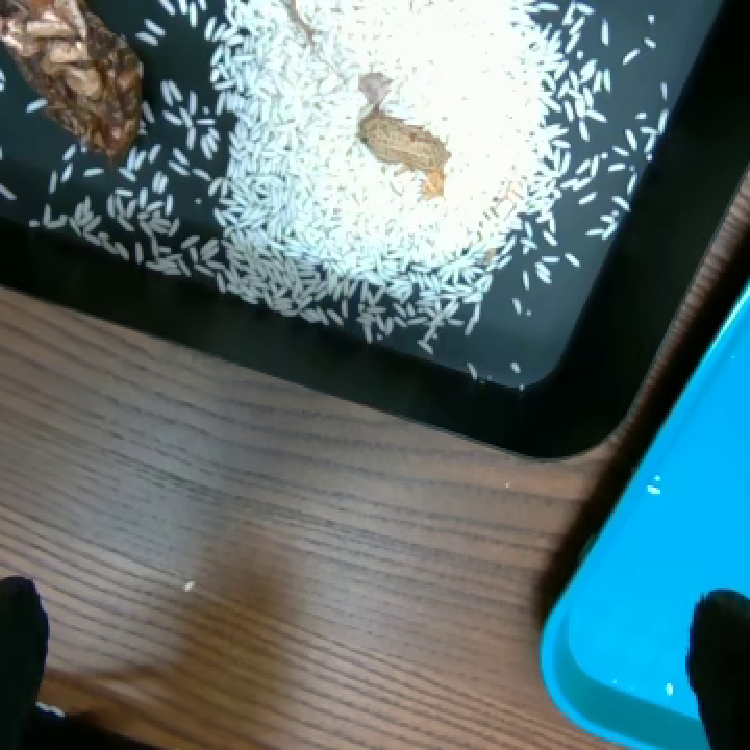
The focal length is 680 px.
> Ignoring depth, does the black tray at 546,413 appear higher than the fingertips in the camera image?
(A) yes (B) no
A
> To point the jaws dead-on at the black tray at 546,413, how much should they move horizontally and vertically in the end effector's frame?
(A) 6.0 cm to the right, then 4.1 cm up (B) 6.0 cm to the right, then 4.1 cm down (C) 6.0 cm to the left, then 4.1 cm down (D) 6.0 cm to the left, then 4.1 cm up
B
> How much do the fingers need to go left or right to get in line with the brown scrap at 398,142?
0.9 cm to the right.
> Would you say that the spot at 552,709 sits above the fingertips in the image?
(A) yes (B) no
B
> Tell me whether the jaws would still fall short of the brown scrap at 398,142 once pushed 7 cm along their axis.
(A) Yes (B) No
A
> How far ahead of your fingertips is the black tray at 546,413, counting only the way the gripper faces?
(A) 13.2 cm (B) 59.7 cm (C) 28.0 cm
A
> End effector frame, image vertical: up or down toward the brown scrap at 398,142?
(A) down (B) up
B
